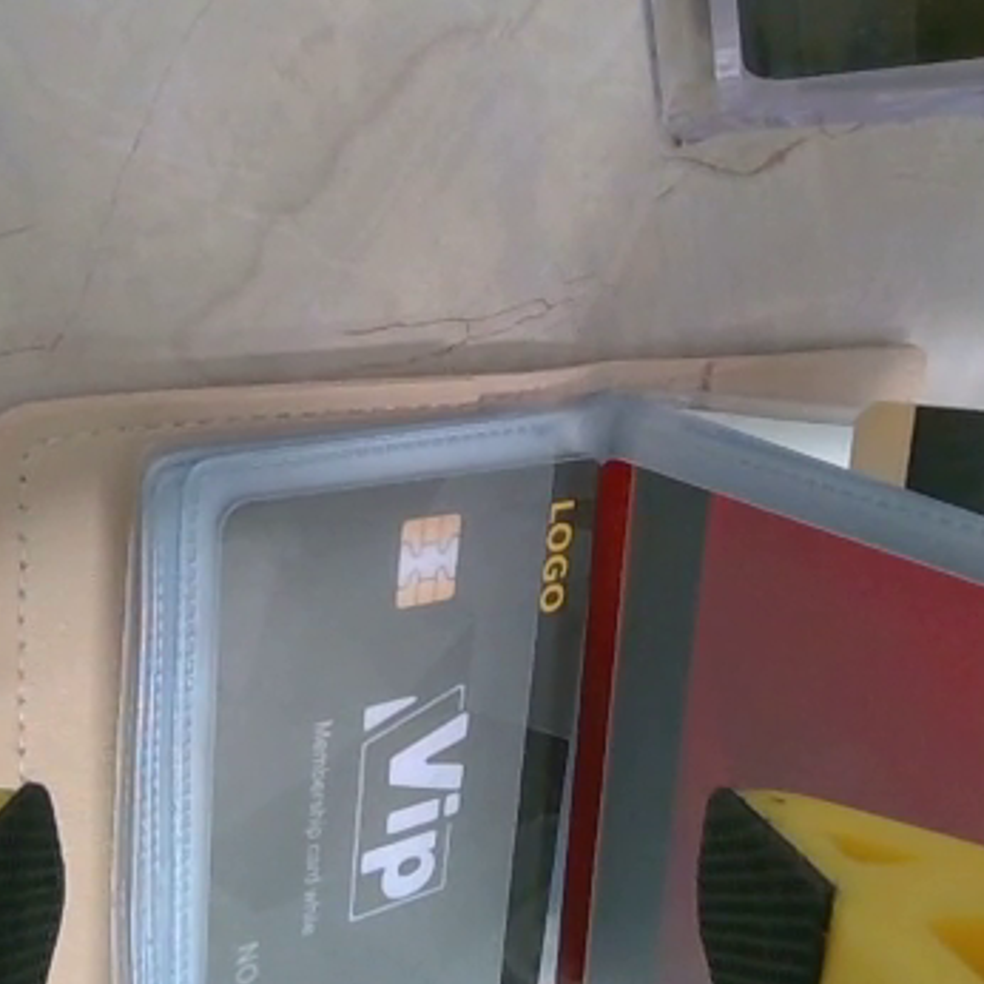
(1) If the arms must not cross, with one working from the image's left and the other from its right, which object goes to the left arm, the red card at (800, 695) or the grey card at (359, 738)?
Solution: The grey card.
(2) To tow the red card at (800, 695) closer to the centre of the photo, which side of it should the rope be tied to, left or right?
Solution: Left.
